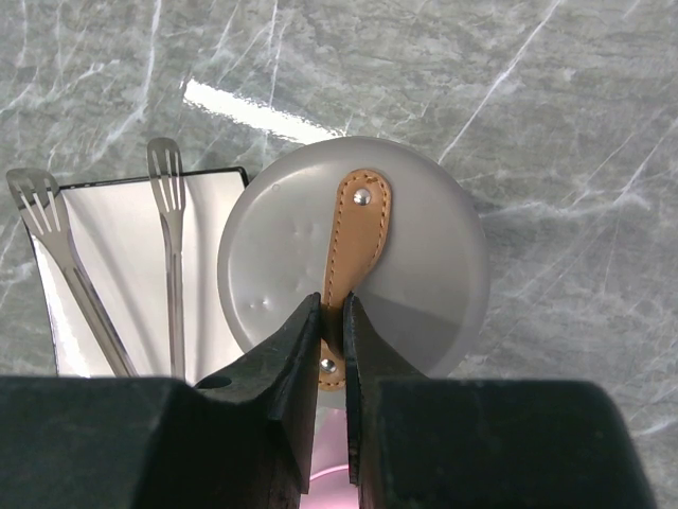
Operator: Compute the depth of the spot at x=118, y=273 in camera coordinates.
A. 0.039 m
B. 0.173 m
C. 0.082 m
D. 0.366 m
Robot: D.
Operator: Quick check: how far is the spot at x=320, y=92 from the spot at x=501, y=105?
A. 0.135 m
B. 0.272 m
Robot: A.
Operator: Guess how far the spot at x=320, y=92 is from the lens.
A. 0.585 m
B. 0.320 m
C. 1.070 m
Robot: B.
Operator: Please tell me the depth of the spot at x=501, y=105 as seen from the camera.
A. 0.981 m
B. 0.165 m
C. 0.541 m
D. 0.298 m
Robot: D.
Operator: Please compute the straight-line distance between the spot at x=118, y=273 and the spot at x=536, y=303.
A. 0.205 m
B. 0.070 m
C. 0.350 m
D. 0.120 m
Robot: C.
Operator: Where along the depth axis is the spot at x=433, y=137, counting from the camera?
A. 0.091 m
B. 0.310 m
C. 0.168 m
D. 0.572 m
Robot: B.
